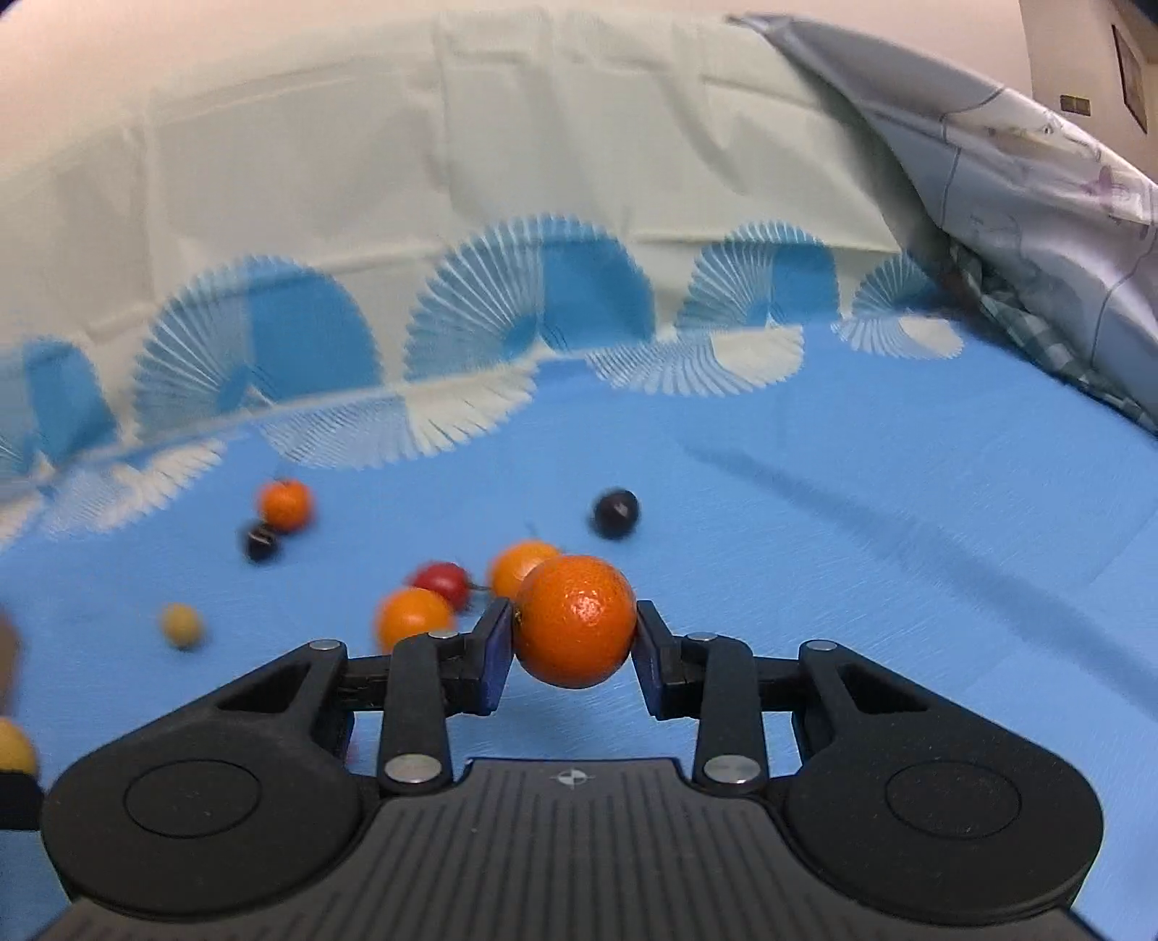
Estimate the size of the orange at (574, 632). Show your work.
Actual size ~ 3.3 cm
Opposite edges: (573, 687), (577, 556)
Size in pixels = sqrt((577 - 573)**2 + (687 - 556)**2) = 131 px
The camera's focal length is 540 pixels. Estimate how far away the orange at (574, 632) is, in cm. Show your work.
Depth = focal length * actual size / size in pixels = 540 * 3.3 / 131 = 13.6 cm
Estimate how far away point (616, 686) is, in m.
0.22
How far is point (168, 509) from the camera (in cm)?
35.6
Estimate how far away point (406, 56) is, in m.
0.41
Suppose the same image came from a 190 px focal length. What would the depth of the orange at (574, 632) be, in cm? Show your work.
Depth = focal length * actual size / size in pixels = 190 * 3.3 / 131 = 4.8 cm
